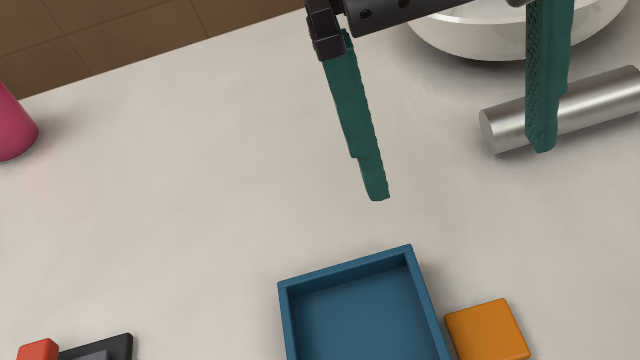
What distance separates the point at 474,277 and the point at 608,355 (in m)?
0.11

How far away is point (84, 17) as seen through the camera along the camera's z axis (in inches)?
50.91

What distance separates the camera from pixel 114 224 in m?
0.62

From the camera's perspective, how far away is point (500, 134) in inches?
20.46

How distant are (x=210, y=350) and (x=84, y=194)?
0.941 ft

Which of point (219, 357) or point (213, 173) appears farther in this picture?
point (213, 173)

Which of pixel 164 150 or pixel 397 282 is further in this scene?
pixel 164 150

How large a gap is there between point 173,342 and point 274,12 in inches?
39.90

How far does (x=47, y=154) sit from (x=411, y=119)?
46.8 cm

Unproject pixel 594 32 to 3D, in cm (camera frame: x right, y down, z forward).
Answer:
(27.4, -14.7, 57.4)

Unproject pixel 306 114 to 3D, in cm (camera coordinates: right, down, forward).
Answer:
(-1.6, -7.5, 66.2)

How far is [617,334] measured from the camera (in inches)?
16.09

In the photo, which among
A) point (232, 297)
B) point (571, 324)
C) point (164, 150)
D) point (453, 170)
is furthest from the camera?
point (164, 150)

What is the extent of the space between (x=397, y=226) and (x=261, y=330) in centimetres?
15.1

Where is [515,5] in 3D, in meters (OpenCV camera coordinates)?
(0.051, -0.046, 0.151)

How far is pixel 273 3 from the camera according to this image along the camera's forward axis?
4.404 feet

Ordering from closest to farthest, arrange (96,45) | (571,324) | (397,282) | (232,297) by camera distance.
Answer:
1. (571,324)
2. (397,282)
3. (232,297)
4. (96,45)

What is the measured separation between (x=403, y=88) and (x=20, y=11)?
1005 millimetres

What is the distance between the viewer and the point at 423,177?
0.55 m

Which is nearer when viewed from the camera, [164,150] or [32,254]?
[32,254]

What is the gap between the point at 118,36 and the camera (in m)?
1.34

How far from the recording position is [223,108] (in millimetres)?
711

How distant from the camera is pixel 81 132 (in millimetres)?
755
